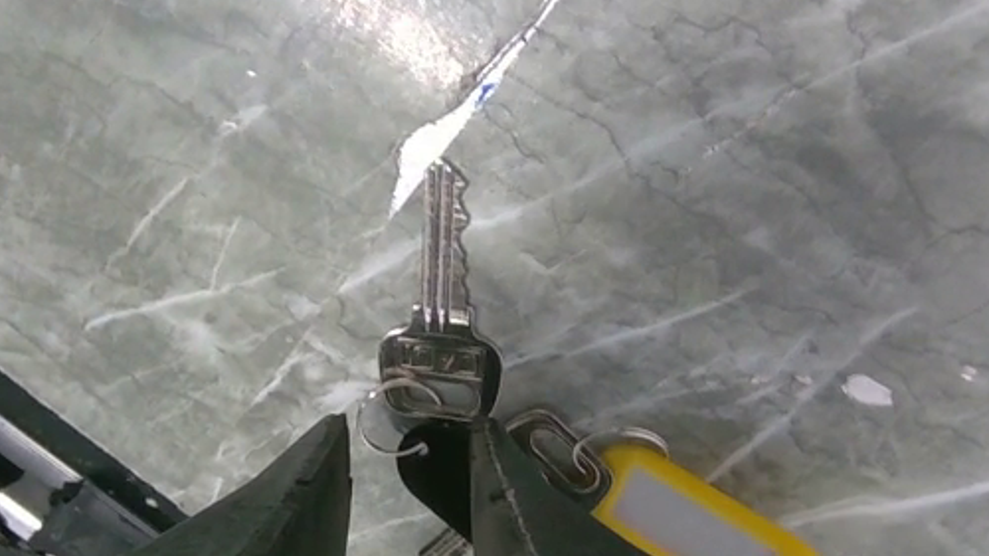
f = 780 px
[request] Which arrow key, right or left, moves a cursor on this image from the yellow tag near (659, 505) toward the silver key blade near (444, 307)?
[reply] left
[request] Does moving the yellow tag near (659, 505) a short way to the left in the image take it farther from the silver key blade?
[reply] no
